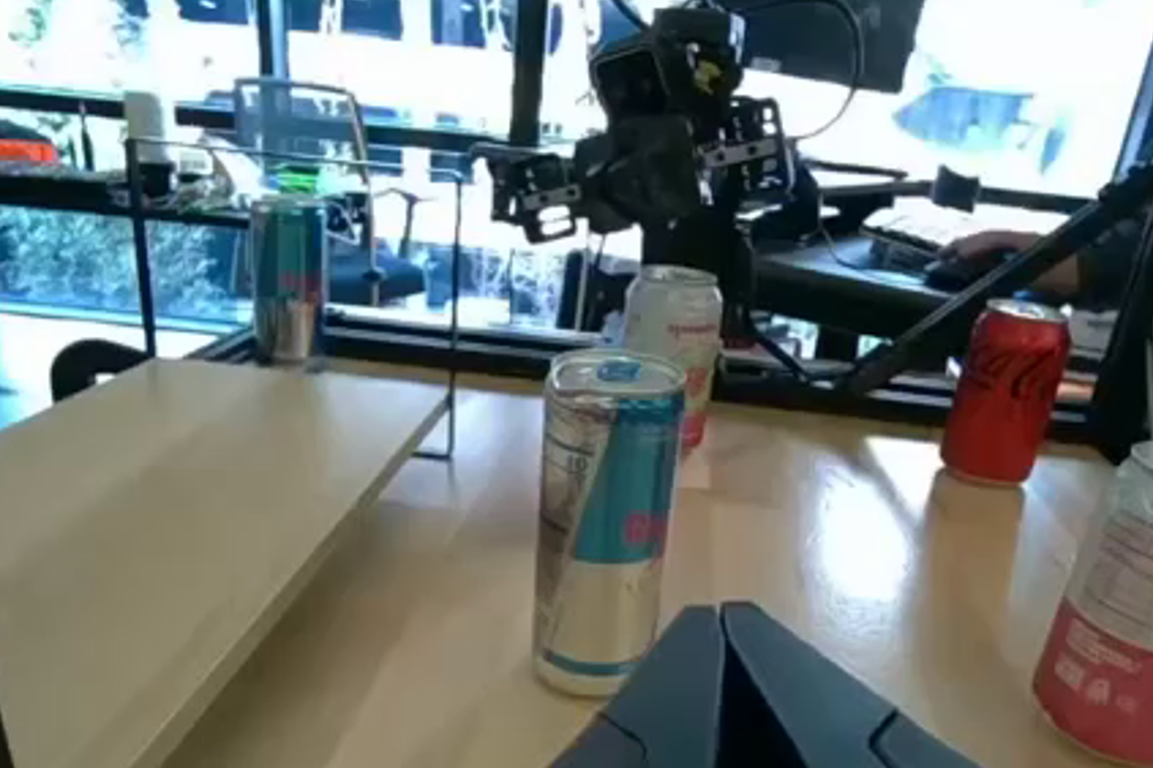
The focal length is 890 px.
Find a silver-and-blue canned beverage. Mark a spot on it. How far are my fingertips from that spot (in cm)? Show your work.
Where the fingertips would meet: pixel (708, 640), depth ≈ 11.0 cm
Silver-and-blue canned beverage: pixel (614, 390), depth ≈ 31.4 cm
Forward = object depth - fingertip depth = 31.4 - 11.0 = 20.4 cm
Right of the fingertips ≈ -1.4 cm
Down from the fingertips ≈ -5.3 cm
Straight-line distance = sqrt(forward^2 + right^2 + down^2) = sqrt(20.4^2 + (-1.4)^2 + (-5.3)^2) = 21.1 cm
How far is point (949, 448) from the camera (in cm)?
64.8
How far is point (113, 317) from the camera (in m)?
3.362
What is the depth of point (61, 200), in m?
1.878
